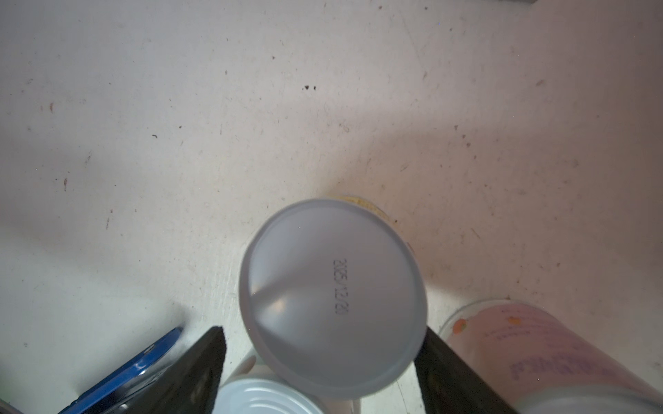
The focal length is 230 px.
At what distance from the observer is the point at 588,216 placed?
0.12m

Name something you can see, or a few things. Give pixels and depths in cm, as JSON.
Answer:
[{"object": "yellow-labelled can", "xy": [333, 297], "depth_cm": 9.3}]

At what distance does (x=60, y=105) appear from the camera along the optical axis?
201 mm

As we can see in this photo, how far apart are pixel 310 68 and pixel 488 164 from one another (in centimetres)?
11.8

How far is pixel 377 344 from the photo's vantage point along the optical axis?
9.1cm

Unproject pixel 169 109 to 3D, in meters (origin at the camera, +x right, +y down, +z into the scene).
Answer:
(-0.111, -0.068, 0.174)

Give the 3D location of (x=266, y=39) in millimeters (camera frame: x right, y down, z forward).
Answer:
(-34, -103, 153)

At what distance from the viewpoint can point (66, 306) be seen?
0.21 m

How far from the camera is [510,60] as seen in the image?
0.405ft

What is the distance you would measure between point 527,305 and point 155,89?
277 mm

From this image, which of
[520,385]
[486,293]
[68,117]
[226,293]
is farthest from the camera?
[68,117]

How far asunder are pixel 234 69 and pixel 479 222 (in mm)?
179

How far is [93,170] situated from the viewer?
0.20 meters

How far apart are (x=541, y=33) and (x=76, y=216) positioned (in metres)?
0.35

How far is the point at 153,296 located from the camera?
18.9 centimetres

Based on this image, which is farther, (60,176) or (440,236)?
(60,176)

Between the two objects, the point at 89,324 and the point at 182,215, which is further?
the point at 89,324

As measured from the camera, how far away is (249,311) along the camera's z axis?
10.1 centimetres
